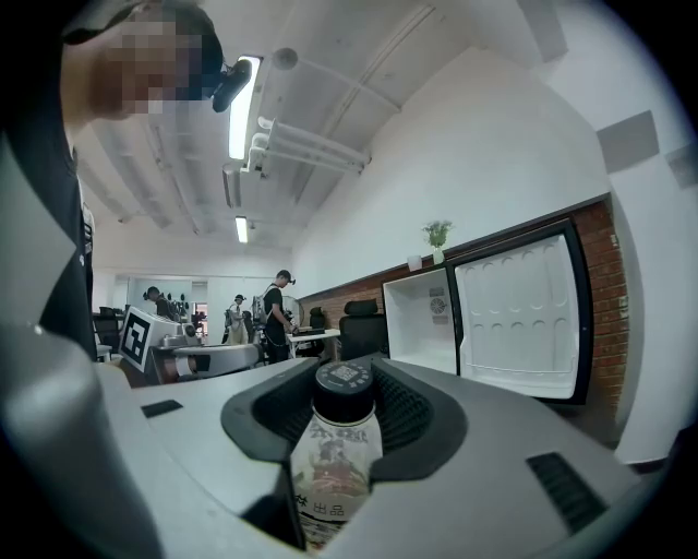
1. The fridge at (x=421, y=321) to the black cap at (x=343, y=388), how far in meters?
0.97
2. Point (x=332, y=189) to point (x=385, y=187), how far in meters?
1.51
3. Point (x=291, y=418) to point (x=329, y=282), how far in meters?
2.75
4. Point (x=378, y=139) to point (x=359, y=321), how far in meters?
2.20
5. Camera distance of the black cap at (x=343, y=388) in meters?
0.08
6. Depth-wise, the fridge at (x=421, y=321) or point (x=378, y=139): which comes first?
fridge at (x=421, y=321)
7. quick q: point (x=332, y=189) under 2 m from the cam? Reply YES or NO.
NO
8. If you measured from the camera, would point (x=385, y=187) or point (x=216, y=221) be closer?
point (x=385, y=187)
